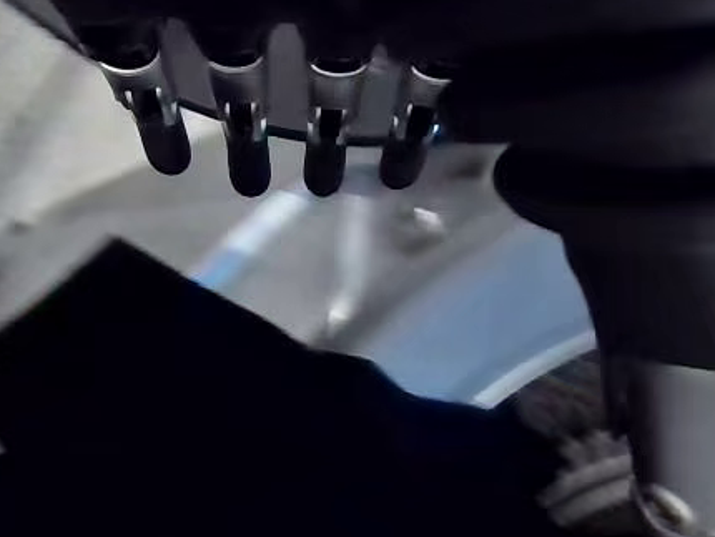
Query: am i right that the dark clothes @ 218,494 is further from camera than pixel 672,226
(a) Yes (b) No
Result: (a) Yes
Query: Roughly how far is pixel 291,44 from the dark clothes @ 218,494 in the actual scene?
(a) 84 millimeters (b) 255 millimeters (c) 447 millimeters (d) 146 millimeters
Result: (d) 146 millimeters
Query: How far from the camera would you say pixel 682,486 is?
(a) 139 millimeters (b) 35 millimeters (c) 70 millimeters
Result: (a) 139 millimeters
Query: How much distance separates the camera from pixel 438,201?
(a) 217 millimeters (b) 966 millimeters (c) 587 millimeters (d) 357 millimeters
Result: (a) 217 millimeters
